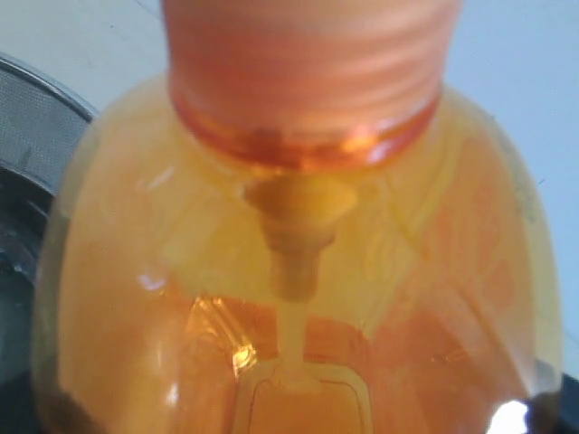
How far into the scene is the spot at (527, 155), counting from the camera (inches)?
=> 13.8 inches.
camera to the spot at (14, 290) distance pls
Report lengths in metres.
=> 0.190 metres.
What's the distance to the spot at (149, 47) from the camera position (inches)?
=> 15.1 inches.
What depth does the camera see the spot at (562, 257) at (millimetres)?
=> 377 millimetres.
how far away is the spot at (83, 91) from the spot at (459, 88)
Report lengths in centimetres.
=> 28.0 centimetres.
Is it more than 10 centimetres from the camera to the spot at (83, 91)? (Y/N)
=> Y.
